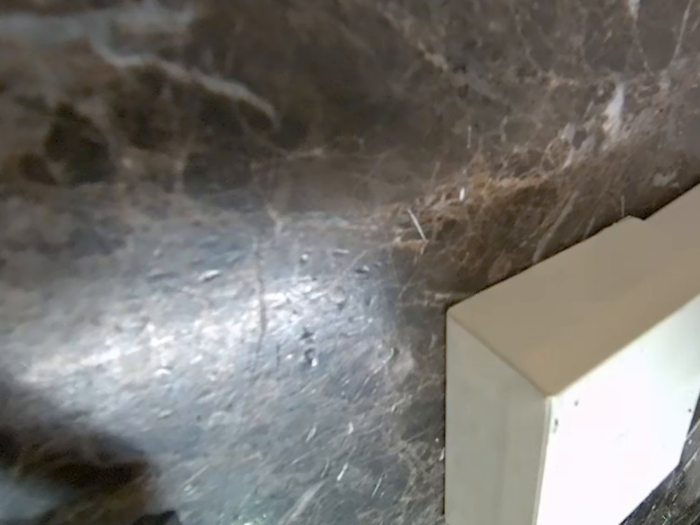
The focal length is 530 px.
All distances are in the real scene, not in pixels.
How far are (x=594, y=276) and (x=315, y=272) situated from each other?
8.0 cm

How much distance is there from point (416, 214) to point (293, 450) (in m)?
0.056

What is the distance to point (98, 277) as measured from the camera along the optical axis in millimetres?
86

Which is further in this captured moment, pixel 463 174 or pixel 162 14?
pixel 463 174

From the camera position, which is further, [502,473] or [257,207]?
[502,473]

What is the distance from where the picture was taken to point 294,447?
12.2 centimetres

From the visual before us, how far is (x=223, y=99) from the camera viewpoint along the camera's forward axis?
0.278 ft

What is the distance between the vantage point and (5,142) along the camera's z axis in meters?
0.074

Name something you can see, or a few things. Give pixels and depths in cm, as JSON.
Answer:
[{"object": "box", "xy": [572, 411], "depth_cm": 11.1}]

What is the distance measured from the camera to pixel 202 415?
0.106 m

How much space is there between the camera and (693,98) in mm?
159

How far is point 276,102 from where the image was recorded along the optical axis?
0.089 metres

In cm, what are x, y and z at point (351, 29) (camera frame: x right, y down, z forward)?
(0.1, -3.7, 9.0)

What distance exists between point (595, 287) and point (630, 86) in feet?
0.180

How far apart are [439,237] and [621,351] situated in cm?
4.9

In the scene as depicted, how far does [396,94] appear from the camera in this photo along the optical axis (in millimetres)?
100

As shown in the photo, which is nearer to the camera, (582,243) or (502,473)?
(502,473)

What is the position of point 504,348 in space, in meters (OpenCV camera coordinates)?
(0.036, 0.019, 0.118)
